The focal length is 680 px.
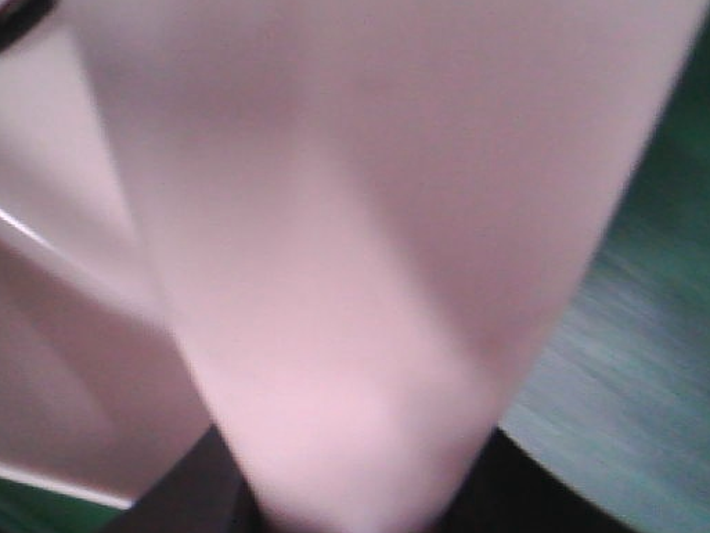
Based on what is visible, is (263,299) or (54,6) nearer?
(263,299)

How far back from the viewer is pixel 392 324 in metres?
0.071

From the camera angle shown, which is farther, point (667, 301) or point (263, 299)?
point (667, 301)

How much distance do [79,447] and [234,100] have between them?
115 mm

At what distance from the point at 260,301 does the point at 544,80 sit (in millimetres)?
36

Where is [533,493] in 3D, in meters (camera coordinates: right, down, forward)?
(0.020, 0.025, 0.077)

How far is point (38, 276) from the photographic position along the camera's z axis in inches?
6.28

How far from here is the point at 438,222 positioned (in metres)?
0.070

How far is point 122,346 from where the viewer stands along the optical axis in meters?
0.163

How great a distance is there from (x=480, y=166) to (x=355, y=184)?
0.013 m

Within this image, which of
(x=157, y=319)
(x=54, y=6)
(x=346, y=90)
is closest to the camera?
(x=346, y=90)

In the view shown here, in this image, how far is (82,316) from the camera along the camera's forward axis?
16.2 cm

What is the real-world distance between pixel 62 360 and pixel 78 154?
0.050m

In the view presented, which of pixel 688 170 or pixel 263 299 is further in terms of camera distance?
pixel 688 170

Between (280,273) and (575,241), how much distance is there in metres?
0.036

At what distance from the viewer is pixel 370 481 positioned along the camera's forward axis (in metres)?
0.079

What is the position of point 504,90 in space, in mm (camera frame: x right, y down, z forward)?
(14, -17, 64)

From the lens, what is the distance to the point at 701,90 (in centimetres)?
11.4

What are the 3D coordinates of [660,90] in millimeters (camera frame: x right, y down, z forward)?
(49, -28, 110)

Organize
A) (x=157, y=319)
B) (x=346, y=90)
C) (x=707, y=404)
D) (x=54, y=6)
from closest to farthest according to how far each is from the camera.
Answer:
(x=346, y=90) → (x=54, y=6) → (x=707, y=404) → (x=157, y=319)

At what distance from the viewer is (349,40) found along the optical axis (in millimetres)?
61

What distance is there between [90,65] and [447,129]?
0.060m

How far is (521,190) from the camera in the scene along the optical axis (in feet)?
0.231
